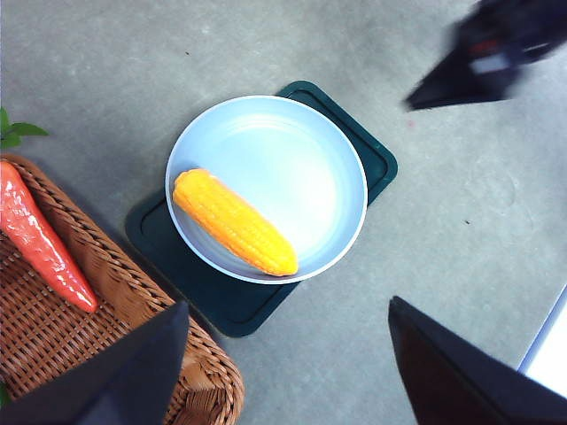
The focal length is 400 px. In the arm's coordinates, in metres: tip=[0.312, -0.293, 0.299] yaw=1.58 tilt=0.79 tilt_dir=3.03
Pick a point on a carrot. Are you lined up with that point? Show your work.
Carrot: pixel (24, 223)
Spot straight below the gripper: (254, 365)
Offset right in the picture ≈ -0.188 m
Offset up in the picture ≈ 0.100 m
Picture right, in the arm's axes = (cos(yaw), sin(yaw)) = (cos(1.58), sin(1.58)) = (-0.009, 1.000)
Picture up, in the arm's axes = (-sin(yaw), cos(yaw)) = (-1.000, -0.009)
Move = offset right × picture right + offset up × picture up = -0.188 × (-0.009, 1.000) + 0.100 × (-1.000, -0.009) = (-0.098, -0.189) m
New position = tip + move = (0.312, -0.293) + (-0.098, -0.189) = (0.214, -0.482) m
Length of the move = √((-0.098)² + (-0.189)²) = 0.213 m
Lined up (within 0.02 m)? 0.213 ≥ 0.02, so no
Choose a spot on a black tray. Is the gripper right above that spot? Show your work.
Black tray: pixel (236, 305)
Spot straight below the gripper: (254, 365)
Offset right in the picture ≈ -0.020 m
Offset up in the picture ≈ 0.052 m
Picture right, in the arm's axes = (cos(yaw), sin(yaw)) = (cos(1.58), sin(1.58)) = (-0.009, 1.000)
Picture up, in the arm's axes = (-sin(yaw), cos(yaw)) = (-1.000, -0.009)
Move = offset right × picture right + offset up × picture up = -0.020 × (-0.009, 1.000) + 0.052 × (-1.000, -0.009) = (-0.052, -0.020) m
New position = tip + move = (0.312, -0.293) + (-0.052, -0.020) = (0.260, -0.313) m
Length of the move = √((-0.052)² + (-0.020)²) = 0.056 m
Lined up (within 0.02 m)? 0.056 ≥ 0.02, so no
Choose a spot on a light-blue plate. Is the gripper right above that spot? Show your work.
Light-blue plate: pixel (276, 150)
Spot straight below the gripper: (254, 365)
Offset right in the picture ≈ 0.015 m
Offset up in the picture ≈ 0.220 m
Picture right, in the arm's axes = (cos(yaw), sin(yaw)) = (cos(1.58), sin(1.58)) = (-0.009, 1.000)
Picture up, in the arm's axes = (-sin(yaw), cos(yaw)) = (-1.000, -0.009)
Move = offset right × picture right + offset up × picture up = 0.015 × (-0.009, 1.000) + 0.220 × (-1.000, -0.009) = (-0.220, 0.013) m
New position = tip + move = (0.312, -0.293) + (-0.220, 0.013) = (0.092, -0.280) m
Length of the move = √((-0.220)² + 0.013²) = 0.220 m
Lined up (within 0.02 m)? 0.220 ≥ 0.02, so no
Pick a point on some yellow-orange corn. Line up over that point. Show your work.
Yellow-orange corn: pixel (231, 220)
Spot straight below the gripper: (254, 365)
Offset right in the picture ≈ -0.028 m
Offset up in the picture ≈ 0.119 m
Picture right, in the arm's axes = (cos(yaw), sin(yaw)) = (cos(1.58), sin(1.58)) = (-0.009, 1.000)
Picture up, in the arm's axes = (-sin(yaw), cos(yaw)) = (-1.000, -0.009)
Move = offset right × picture right + offset up × picture up = -0.028 × (-0.009, 1.000) + 0.119 × (-1.000, -0.009) = (-0.119, -0.029) m
New position = tip + move = (0.312, -0.293) + (-0.119, -0.029) = (0.193, -0.322) m
Length of the move = √((-0.119)² + (-0.029)²) = 0.122 m
Already lined up (within 0.02 m)? 0.122 ≥ 0.02, so no
